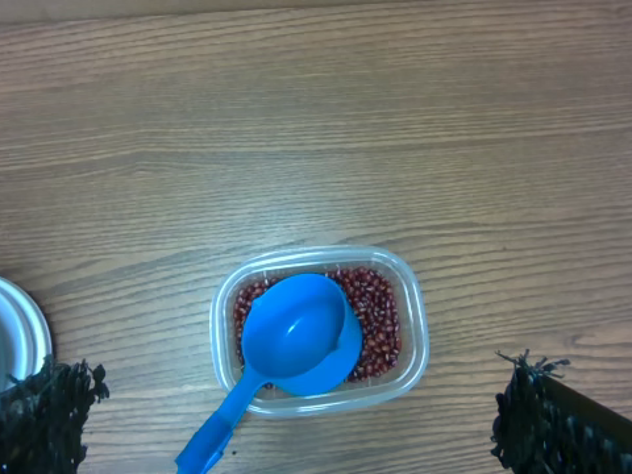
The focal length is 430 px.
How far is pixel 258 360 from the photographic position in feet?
0.957

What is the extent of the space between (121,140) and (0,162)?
0.115 meters

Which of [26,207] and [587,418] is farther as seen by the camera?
[26,207]

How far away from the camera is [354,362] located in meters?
0.310

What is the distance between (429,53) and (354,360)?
336mm

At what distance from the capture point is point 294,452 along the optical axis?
36.5cm

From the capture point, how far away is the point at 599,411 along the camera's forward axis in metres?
0.074

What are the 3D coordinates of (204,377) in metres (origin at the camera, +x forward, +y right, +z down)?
(0.370, -0.098, 0.123)

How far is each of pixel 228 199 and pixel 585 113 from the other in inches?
15.20

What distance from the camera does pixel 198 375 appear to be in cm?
37.0

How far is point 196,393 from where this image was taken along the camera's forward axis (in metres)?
0.367

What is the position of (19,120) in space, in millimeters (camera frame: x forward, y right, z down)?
(402, -290, -114)

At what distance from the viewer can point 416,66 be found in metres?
0.454

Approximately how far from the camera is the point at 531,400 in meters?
0.088

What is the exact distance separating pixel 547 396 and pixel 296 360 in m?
0.214

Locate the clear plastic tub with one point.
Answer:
[408, 316]

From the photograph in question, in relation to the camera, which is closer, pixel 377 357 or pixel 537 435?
pixel 537 435

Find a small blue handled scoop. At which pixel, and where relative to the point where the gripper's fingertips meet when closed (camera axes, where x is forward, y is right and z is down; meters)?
[291, 336], offset (0.190, -0.013, 0.032)

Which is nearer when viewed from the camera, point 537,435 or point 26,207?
point 537,435
